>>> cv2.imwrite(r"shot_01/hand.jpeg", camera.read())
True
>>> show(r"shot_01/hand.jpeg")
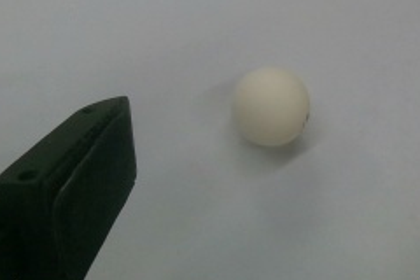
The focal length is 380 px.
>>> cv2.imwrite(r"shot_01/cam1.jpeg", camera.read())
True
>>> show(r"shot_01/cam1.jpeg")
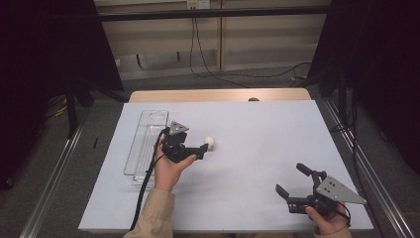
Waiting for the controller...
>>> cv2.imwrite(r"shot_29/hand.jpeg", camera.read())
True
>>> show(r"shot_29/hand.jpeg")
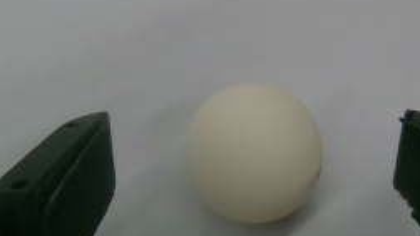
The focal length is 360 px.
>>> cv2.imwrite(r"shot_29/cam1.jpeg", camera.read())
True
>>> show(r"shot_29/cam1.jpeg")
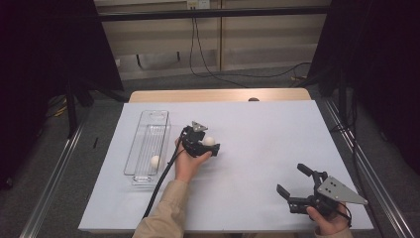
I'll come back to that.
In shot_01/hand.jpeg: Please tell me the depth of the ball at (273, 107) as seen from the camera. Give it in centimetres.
That's 17.7 cm.

